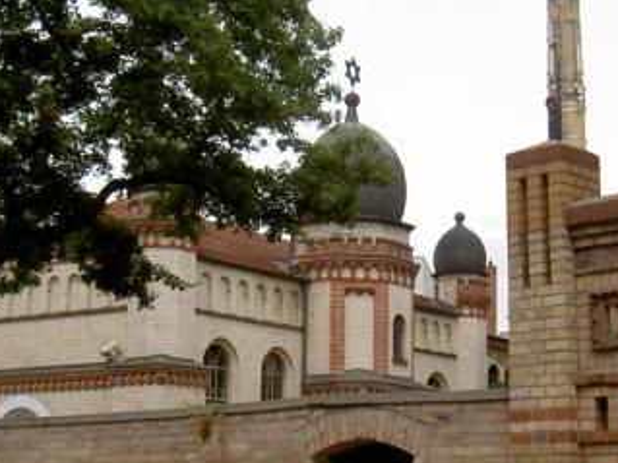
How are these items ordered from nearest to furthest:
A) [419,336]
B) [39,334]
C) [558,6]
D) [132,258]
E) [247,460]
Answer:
[247,460], [132,258], [39,334], [419,336], [558,6]

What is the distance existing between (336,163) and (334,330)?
58.9 feet

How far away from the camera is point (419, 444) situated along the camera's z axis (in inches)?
421

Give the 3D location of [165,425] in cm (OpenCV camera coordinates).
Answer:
(-141, 191, 1282)

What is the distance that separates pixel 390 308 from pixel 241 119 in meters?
19.6

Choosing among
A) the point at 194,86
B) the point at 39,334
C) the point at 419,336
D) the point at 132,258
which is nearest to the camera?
the point at 194,86

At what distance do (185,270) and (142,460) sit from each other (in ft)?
62.6

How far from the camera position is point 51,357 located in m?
32.2

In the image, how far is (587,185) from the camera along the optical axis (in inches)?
408

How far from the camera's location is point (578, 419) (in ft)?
31.8

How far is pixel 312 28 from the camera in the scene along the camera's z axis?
18.2 metres

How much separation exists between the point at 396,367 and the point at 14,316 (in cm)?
1076

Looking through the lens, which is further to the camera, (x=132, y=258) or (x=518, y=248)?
(x=132, y=258)

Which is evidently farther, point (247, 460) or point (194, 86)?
point (194, 86)

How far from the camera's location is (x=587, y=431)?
31.6ft

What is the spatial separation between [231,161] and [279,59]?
61.1 inches

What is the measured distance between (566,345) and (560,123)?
61563 mm

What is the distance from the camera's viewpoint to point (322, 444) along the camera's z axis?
11429 mm

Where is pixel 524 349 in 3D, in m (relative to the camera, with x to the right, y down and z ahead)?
(1.68, 0.92, 10.00)

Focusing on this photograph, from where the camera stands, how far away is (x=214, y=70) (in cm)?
1637

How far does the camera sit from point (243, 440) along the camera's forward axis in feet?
39.7

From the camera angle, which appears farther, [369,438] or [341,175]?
[341,175]

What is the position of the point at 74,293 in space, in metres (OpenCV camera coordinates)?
(-5.80, 1.54, 32.36)
